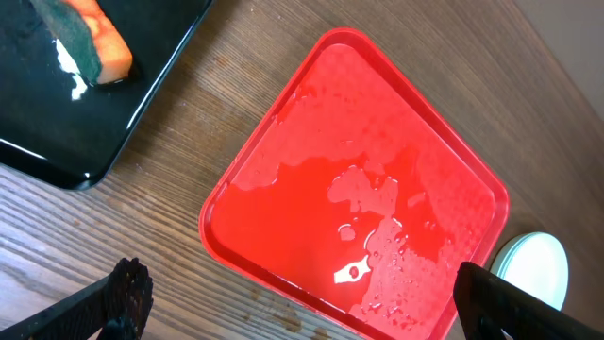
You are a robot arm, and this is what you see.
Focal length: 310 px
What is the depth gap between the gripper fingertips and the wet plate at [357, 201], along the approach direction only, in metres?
0.258 m
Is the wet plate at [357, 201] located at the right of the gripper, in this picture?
Yes
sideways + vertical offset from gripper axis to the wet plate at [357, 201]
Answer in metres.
Right by 0.068 m; down by 0.131 m
